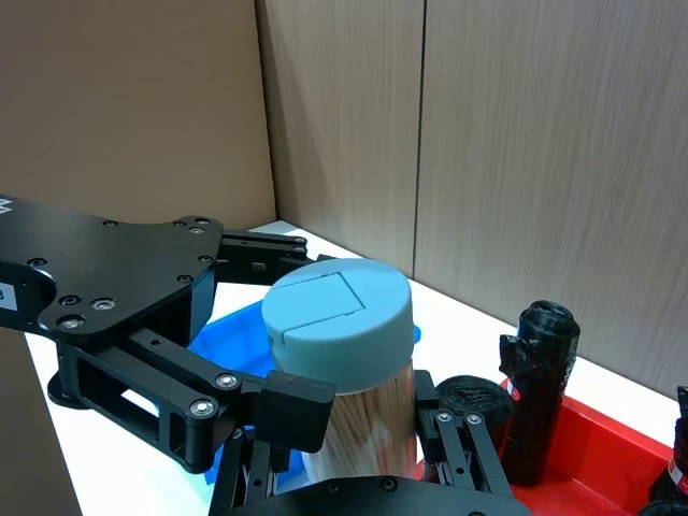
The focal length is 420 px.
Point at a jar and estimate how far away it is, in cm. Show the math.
Position in the image: (338, 317)
Endpoints: (288, 372), (411, 366)
Apparent size = √((411 − 288)² + (372 − 366)²) = 123 px
Physical size ≈ 3.9 cm
Distance from the camera = focal length × physical size / apparent size = 420 × 3.9 / 123 = 13.3 cm
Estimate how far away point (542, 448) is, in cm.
33.2
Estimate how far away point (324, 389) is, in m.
0.109
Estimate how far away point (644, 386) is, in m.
0.458
